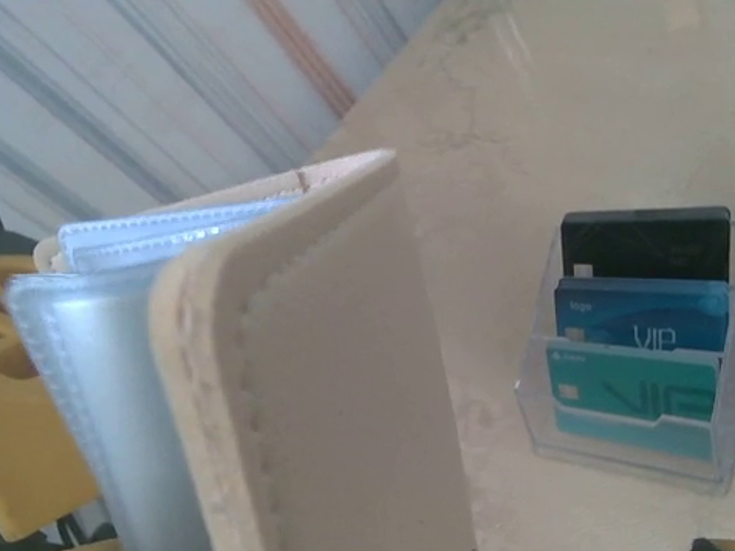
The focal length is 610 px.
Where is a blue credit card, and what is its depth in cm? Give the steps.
Location: (642, 313)
Endpoints: (555, 312), (727, 316)
Apparent span = sqrt((727 - 555)^2 + (316 - 312)^2) = 172 px
True span ≈ 8.7 cm
Depth = focal length * true span / apparent span = 610 * 8.7 / 172 = 30.9 cm
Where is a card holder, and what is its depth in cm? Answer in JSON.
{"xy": [629, 409], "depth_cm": 31.2}
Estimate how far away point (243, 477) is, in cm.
5.7
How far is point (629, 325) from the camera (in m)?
0.313
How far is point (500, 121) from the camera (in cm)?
53.8
